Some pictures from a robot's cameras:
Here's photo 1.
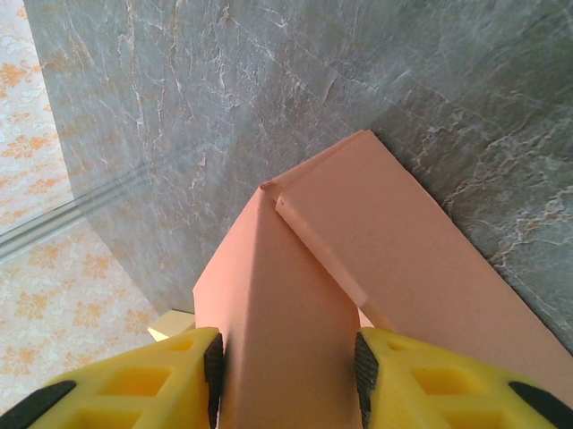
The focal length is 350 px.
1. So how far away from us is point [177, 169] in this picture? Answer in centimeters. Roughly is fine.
Roughly 23 centimetres.
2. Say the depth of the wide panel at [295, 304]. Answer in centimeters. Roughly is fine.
Roughly 9 centimetres.
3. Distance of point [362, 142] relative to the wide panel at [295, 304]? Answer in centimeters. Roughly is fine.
Roughly 5 centimetres.
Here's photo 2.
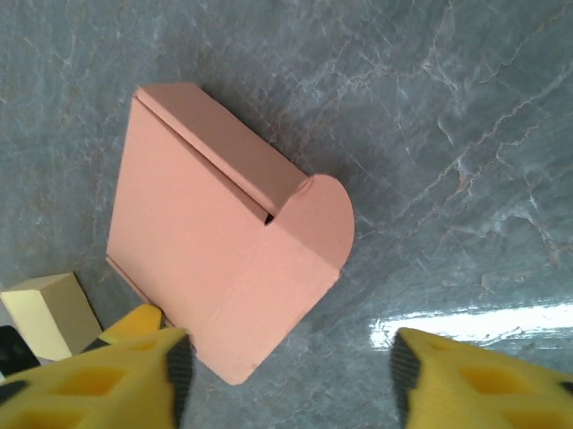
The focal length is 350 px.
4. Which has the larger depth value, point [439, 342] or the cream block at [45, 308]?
The cream block at [45, 308].
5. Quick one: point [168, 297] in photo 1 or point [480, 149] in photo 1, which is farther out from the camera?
Point [168, 297] in photo 1.
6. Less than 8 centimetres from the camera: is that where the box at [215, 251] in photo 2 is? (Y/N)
N.
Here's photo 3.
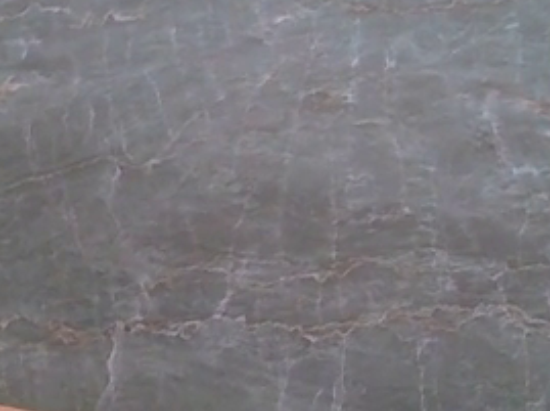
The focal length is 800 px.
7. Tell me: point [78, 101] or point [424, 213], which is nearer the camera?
Point [424, 213].
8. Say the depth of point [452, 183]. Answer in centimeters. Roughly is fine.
Roughly 25 centimetres.
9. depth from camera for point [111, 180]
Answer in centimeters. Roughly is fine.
Roughly 27 centimetres.
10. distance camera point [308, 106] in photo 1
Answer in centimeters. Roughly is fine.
Roughly 12 centimetres.
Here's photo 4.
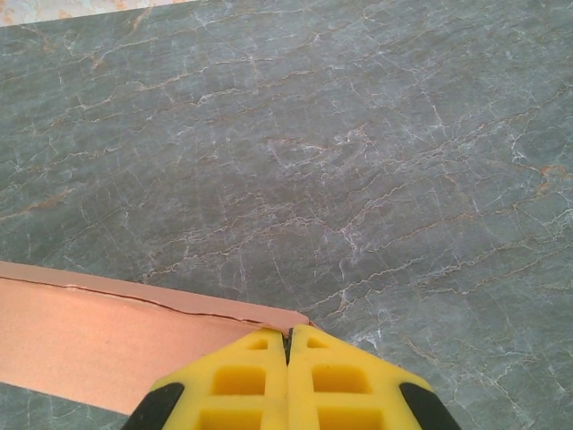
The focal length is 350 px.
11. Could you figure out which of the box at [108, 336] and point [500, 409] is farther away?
Point [500, 409].
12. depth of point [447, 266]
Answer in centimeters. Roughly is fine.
Roughly 23 centimetres.
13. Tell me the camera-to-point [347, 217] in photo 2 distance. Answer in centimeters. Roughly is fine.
Roughly 15 centimetres.
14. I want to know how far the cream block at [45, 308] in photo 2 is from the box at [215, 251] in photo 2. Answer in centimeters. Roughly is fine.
Roughly 33 centimetres.
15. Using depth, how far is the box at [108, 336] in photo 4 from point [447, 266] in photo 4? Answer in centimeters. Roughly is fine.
Roughly 20 centimetres.
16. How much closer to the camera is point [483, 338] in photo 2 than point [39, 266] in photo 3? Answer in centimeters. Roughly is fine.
9 centimetres.
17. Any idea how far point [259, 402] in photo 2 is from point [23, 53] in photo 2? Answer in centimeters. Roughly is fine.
Roughly 37 centimetres.
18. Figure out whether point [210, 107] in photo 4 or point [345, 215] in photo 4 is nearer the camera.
Point [345, 215] in photo 4.
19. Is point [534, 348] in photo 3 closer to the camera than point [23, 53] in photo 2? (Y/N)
Y.
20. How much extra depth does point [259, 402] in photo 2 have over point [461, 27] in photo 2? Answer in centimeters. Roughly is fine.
Roughly 17 centimetres.
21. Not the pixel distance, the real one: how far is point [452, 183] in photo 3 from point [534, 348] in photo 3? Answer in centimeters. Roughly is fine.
Roughly 6 centimetres.
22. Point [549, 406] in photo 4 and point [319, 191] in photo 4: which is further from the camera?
Point [319, 191] in photo 4.
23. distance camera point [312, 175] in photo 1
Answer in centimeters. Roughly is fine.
Roughly 10 centimetres.
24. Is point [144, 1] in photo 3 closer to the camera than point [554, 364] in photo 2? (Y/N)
N.
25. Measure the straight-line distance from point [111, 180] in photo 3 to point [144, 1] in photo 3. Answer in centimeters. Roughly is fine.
Roughly 8 centimetres.
